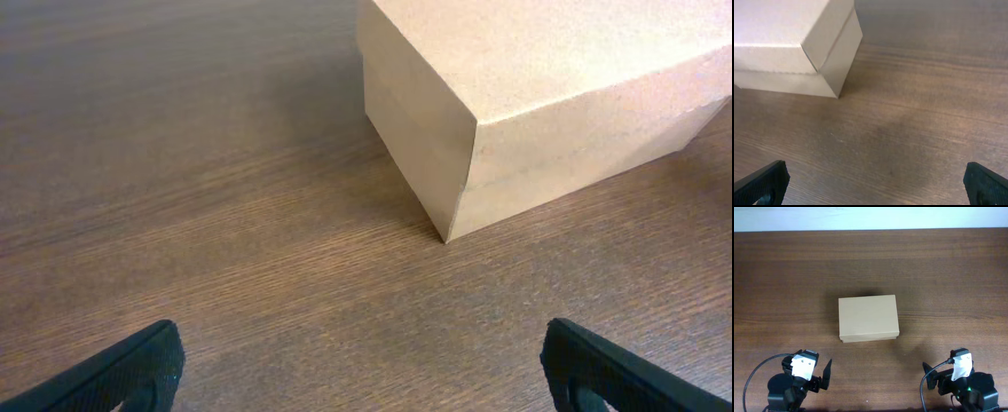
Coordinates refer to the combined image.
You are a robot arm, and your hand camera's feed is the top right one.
**Distance from the jaw tips to the container seen at (781, 48) along the approach axis? Tell me briefly.**
Roughly 12 cm ahead of the tips.

**What's the left-right and up-down distance between where the gripper is pointing and the container seen at (781, 48)? Tell me briefly.**
Approximately 10 cm to the left and 4 cm up.

